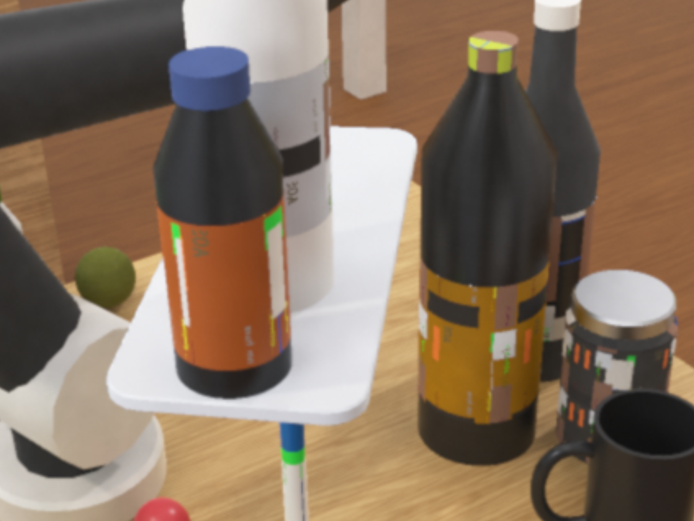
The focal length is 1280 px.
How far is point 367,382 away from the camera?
53.9 cm

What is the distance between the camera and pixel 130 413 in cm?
87.0

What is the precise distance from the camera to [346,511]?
901mm

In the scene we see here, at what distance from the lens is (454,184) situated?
82.7cm

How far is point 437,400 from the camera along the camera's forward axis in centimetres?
92.6

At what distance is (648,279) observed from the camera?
91.2 centimetres

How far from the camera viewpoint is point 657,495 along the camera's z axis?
797mm

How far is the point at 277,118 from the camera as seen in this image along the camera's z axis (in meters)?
0.532

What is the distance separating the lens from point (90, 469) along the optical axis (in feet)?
2.901
